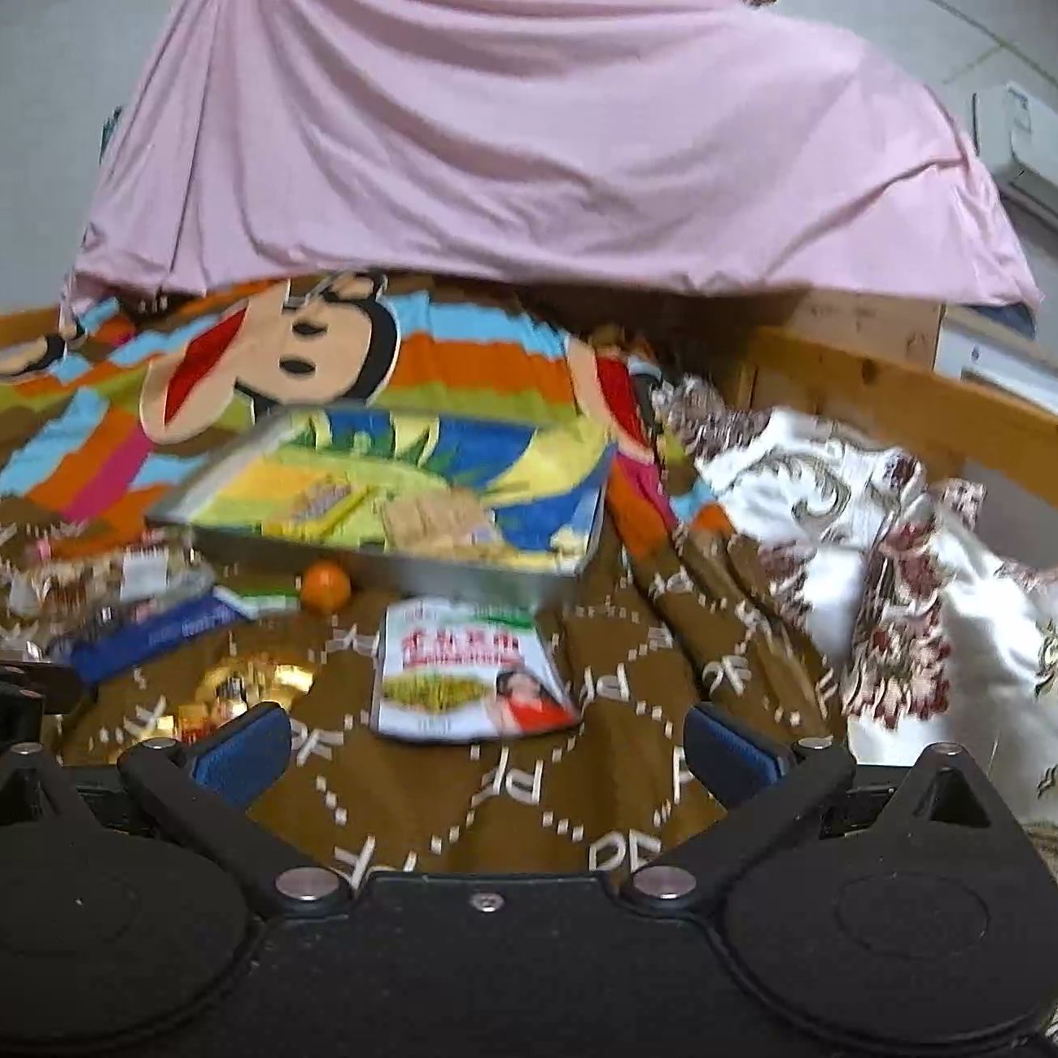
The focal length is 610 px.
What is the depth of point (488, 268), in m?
0.769
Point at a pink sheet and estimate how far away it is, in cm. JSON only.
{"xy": [672, 145], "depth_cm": 63.4}
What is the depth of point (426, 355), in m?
0.692
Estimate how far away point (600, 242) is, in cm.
72.0
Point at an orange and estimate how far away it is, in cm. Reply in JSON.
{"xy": [324, 589], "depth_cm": 39.0}
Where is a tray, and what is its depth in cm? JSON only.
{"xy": [536, 475], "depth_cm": 55.9}
